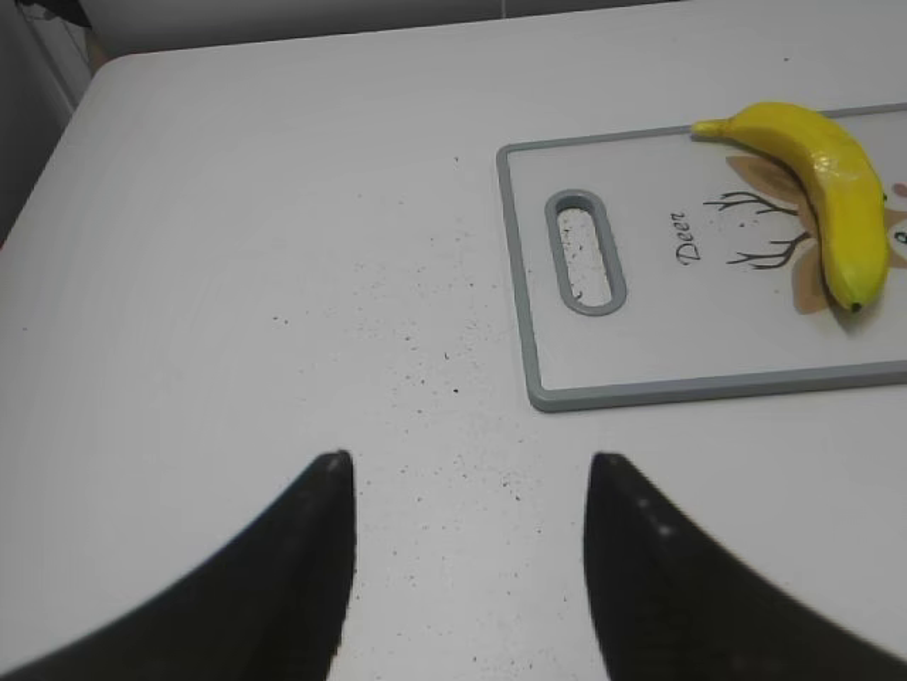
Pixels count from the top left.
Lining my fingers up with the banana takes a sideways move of 224 millimeters to the right.
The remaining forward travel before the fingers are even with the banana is 336 millimeters.
